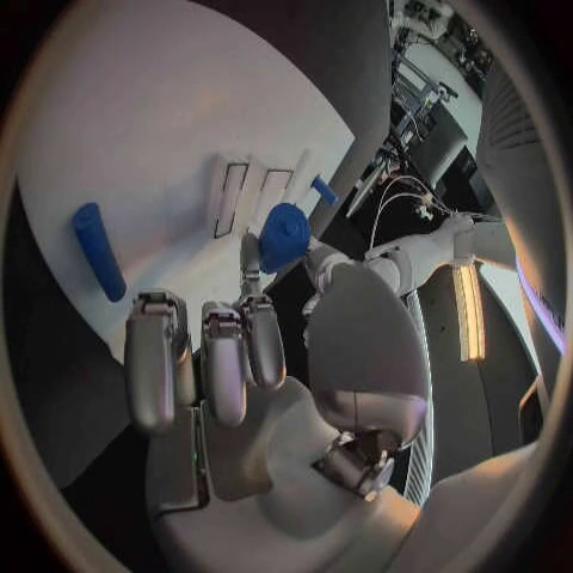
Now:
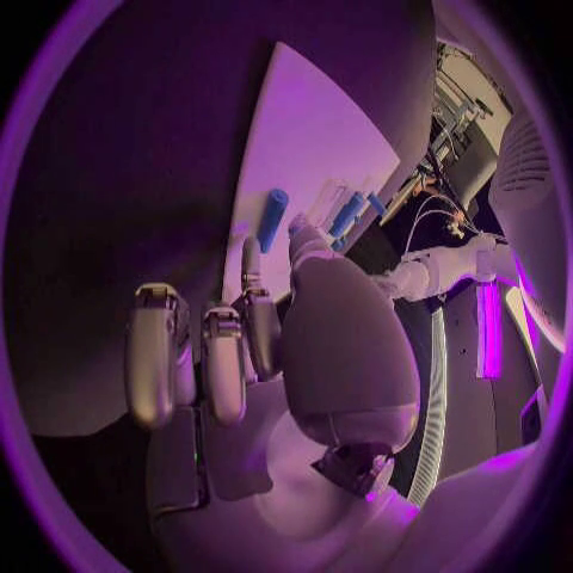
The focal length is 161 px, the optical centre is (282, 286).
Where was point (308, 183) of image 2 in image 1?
[155, 183]
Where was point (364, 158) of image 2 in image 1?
[280, 120]
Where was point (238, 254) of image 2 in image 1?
[95, 313]
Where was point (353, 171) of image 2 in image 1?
[263, 143]
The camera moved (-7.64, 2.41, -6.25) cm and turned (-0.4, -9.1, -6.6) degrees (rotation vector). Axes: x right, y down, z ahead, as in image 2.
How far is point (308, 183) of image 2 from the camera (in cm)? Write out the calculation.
Match in image 1: (155, 183)
Lens distortion: too large to triangulate
Depth ≈ 13.6 cm
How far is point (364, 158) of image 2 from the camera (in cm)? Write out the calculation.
Match in image 1: (280, 120)
Lens distortion: too large to triangulate
Depth ≈ 16.1 cm
